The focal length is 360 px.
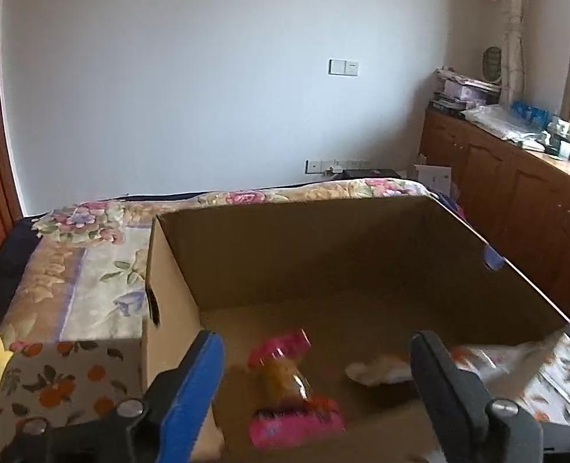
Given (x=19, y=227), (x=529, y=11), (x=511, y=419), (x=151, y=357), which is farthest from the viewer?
(x=529, y=11)

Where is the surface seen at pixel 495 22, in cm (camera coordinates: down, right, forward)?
(-138.0, 131.1, 171.0)

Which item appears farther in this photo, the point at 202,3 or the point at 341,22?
the point at 341,22

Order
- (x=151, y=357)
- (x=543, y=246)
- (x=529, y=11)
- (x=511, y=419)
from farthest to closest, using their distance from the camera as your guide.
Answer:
(x=529, y=11) > (x=543, y=246) > (x=151, y=357) > (x=511, y=419)

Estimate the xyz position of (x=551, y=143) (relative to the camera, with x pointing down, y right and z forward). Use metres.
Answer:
(-0.451, 1.285, 1.344)

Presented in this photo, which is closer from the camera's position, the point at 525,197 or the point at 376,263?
the point at 376,263

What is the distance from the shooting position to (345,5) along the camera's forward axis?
1626 mm

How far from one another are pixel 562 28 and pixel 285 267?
6.611 feet

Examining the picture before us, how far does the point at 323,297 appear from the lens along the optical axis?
0.41m

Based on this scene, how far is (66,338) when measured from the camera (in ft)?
1.93

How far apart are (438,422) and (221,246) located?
0.29 m

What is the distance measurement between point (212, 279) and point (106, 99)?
1684 millimetres

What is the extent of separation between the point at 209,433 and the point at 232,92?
1.78m

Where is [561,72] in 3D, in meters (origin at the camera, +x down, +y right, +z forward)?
(-0.880, 1.432, 1.322)

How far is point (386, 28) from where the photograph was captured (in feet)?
5.66

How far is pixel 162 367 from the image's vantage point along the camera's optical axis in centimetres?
19.9

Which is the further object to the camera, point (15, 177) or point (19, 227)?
point (15, 177)

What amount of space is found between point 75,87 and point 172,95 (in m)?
0.55

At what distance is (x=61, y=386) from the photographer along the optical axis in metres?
0.27

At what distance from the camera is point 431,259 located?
38.6 centimetres

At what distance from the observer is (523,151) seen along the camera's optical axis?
131.9cm

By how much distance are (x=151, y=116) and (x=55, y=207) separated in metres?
0.81

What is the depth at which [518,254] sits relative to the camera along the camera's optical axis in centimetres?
141.8
